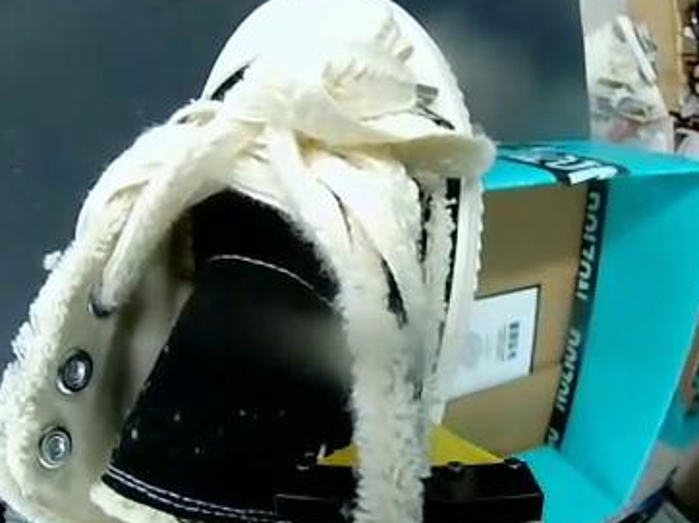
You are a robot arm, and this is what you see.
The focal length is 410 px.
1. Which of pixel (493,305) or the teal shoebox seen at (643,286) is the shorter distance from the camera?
The teal shoebox seen at (643,286).
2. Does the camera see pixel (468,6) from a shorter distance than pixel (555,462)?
Yes.
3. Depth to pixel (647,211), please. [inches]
11.2 in.
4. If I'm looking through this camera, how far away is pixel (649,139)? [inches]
42.1 in.
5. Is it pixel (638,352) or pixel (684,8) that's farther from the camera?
Pixel (684,8).
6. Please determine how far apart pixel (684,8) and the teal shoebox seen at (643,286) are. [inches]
60.4 in.
